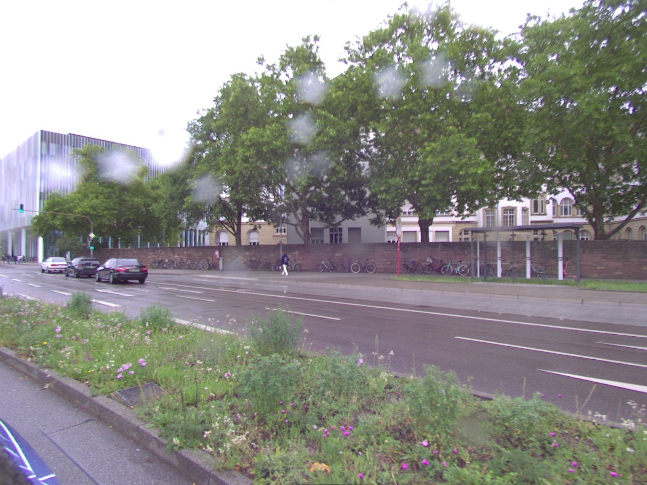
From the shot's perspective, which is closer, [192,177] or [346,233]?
[192,177]

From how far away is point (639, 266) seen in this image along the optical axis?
2287cm

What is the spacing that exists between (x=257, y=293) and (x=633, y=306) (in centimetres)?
1401

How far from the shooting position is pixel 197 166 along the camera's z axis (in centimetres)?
3633

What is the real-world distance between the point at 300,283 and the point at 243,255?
14792 millimetres

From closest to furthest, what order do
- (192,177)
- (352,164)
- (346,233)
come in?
(352,164), (192,177), (346,233)

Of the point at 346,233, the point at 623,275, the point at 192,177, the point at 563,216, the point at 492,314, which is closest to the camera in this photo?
the point at 492,314

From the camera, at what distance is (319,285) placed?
21.7 meters

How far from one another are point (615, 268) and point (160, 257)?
132ft

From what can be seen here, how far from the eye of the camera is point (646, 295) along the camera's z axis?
42.6 feet

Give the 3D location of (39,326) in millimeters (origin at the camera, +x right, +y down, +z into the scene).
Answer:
(-4952, 1432, 7195)

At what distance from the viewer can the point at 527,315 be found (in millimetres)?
11134

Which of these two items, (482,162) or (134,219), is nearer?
(482,162)

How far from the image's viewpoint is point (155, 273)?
36.9 m

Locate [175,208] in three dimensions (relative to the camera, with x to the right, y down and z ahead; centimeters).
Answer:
(-1372, -306, 3779)

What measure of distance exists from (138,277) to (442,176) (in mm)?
17865

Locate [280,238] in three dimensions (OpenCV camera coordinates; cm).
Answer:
(-609, -55, 5780)

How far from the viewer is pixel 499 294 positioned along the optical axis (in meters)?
14.6

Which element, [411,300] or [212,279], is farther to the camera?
[212,279]

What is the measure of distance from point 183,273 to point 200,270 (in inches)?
101

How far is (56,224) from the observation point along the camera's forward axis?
4707 centimetres

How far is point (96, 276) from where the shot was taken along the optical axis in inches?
1013

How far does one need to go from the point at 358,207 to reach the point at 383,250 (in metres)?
7.27
